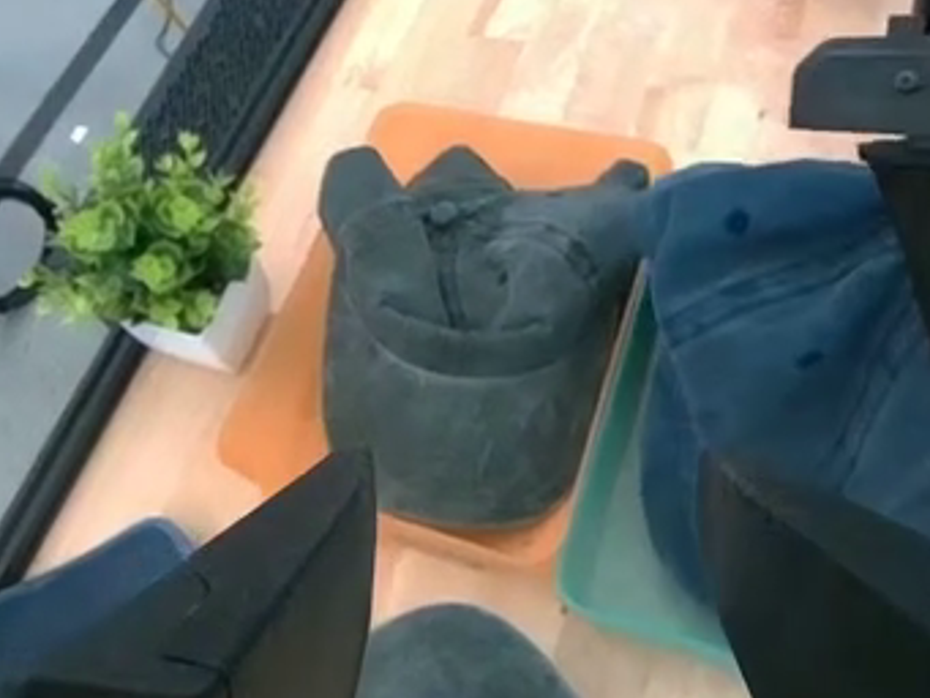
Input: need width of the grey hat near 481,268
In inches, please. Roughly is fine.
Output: ~6 inches
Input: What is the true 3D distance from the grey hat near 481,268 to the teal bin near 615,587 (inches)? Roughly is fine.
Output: ~7 inches
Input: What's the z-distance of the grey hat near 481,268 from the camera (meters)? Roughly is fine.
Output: ~0.49 meters
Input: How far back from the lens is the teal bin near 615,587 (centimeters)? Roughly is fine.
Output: ~46 centimeters
